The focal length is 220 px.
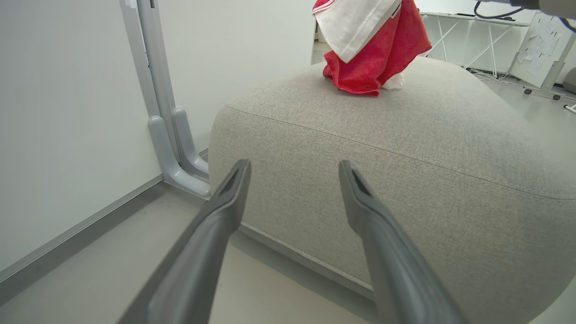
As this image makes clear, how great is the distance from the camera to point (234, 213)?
80 mm

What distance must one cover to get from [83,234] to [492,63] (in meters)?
4.492

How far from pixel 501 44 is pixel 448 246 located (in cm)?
413.2

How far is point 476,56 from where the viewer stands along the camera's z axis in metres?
3.053

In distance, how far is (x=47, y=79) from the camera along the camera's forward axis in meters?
0.333

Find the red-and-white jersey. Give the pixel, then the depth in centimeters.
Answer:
(369, 49), 33.2 centimeters

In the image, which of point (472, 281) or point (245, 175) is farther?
point (472, 281)

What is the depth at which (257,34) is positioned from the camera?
2.639 feet

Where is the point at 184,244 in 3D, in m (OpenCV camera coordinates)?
(-0.030, 0.026, 0.063)

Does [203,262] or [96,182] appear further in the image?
[96,182]

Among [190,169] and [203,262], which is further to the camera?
[190,169]

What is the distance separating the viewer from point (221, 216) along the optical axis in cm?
7.3

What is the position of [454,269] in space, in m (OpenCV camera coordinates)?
(0.199, 0.138, 0.255)

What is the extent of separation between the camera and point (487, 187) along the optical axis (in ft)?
0.767

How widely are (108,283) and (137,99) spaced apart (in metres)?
0.381

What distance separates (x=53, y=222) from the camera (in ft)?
1.280

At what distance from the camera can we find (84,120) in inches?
15.70

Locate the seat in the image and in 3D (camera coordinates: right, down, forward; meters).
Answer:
(405, 148), at (0.143, -0.007, 0.268)

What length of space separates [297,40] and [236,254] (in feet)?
3.373
